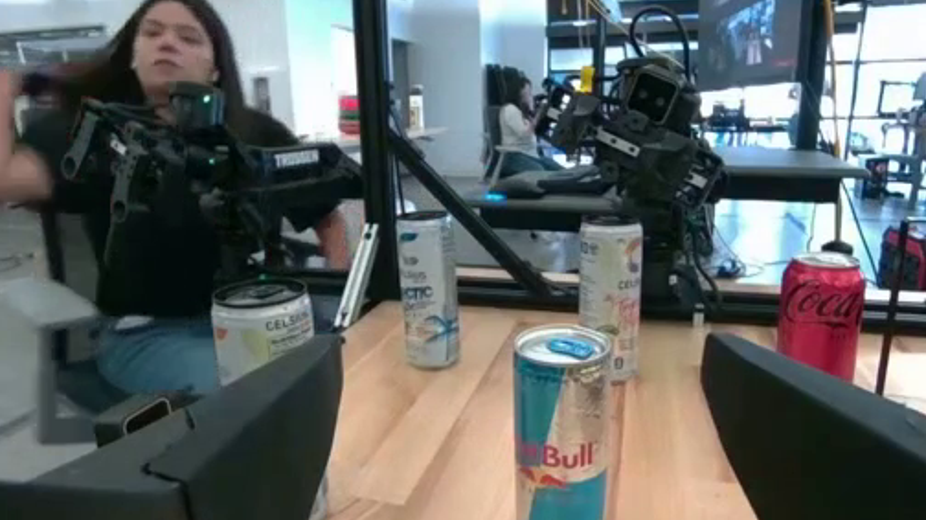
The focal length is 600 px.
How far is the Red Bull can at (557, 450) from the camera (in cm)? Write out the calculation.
True size ≈ 5.4 cm
Edge pixels: (515, 450), (612, 450)
Apparent size = 612 − 515 = 97 px
Distance from the camera = focal length × true size / apparent size = 600 × 5.4 / 97 = 33.4 cm
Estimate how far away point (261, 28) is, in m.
4.97
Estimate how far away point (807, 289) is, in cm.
52.2
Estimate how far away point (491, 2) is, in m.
4.93
